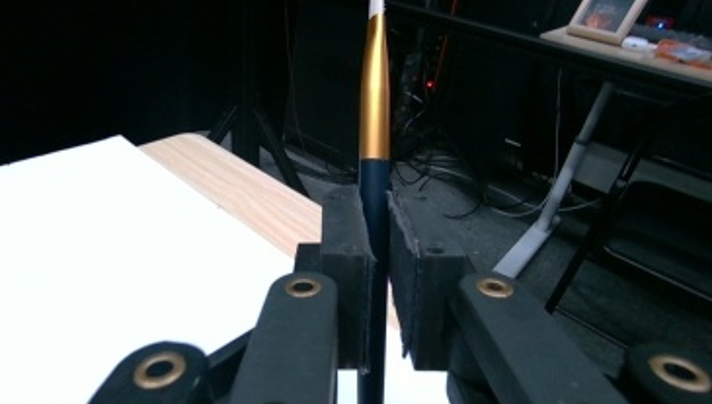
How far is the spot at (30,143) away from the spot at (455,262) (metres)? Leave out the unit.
1.323
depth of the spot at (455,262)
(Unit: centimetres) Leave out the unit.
7.2
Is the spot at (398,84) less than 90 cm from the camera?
No
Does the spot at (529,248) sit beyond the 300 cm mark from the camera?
No
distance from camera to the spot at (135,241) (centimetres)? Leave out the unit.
36.6
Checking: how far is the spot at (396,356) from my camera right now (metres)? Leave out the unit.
0.307
